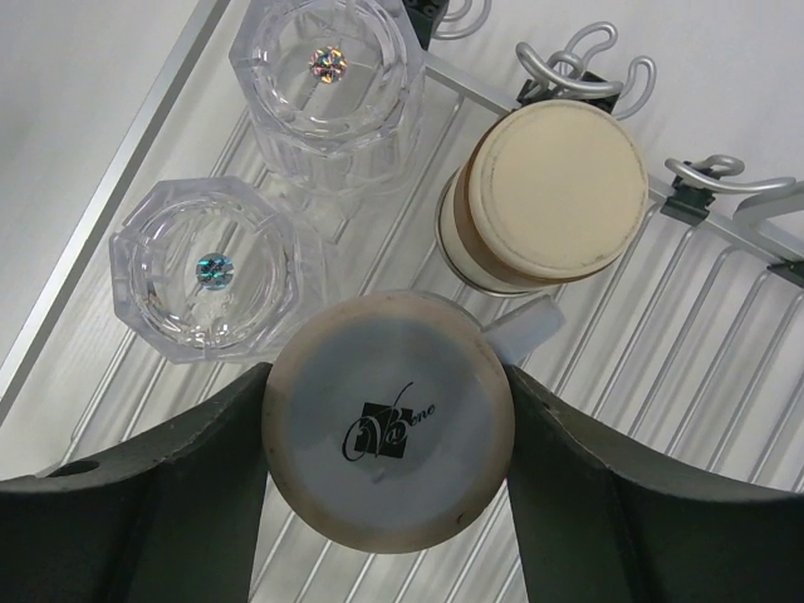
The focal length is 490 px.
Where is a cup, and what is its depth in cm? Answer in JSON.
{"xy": [543, 207], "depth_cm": 17.5}
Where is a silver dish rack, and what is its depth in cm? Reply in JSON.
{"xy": [676, 348], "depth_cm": 30.2}
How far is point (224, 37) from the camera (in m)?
0.298
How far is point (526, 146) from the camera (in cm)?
17.4
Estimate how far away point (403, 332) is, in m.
0.128
